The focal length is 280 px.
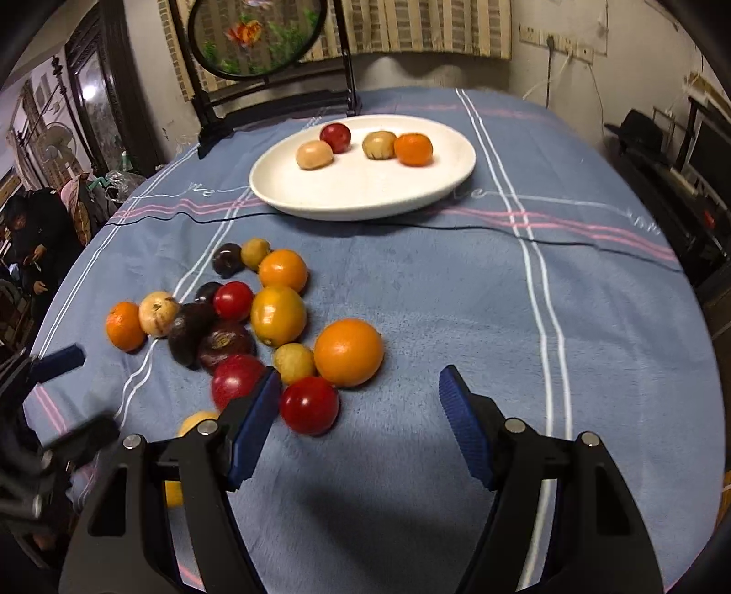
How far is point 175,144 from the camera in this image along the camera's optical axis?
3.908 feet

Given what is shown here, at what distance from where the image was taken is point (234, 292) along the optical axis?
19.0 centimetres

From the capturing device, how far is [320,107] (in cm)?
46.6

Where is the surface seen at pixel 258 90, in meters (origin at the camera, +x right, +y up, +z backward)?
(-0.215, 0.431, -0.435)

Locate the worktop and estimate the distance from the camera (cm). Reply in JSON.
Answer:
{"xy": [457, 283], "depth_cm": 19.1}

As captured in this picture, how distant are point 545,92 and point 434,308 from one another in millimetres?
1180

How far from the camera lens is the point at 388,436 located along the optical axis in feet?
0.453

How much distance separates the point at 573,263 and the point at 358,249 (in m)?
0.183

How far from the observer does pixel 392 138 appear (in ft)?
0.971

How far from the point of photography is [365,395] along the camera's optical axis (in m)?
0.154

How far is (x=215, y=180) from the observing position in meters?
0.367

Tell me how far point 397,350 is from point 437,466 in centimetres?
7.3

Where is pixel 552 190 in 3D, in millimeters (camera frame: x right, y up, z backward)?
(210, 119, -241)

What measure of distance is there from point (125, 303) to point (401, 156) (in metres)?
0.325

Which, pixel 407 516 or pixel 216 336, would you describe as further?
pixel 216 336

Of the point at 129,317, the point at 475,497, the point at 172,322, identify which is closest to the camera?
the point at 475,497

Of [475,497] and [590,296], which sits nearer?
[475,497]

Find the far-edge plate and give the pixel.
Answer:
[366,201]

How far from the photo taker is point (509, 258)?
7.74 inches
